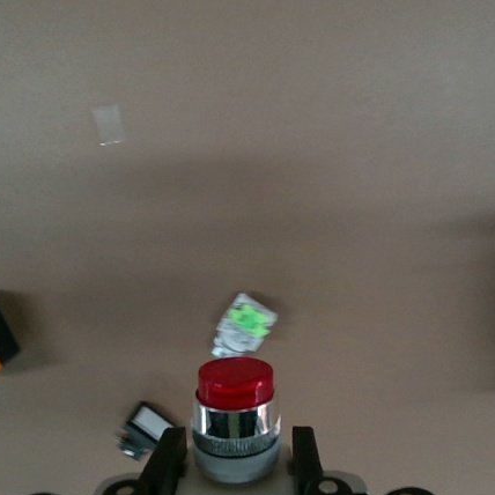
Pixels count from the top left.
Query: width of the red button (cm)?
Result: 2.2 centimeters
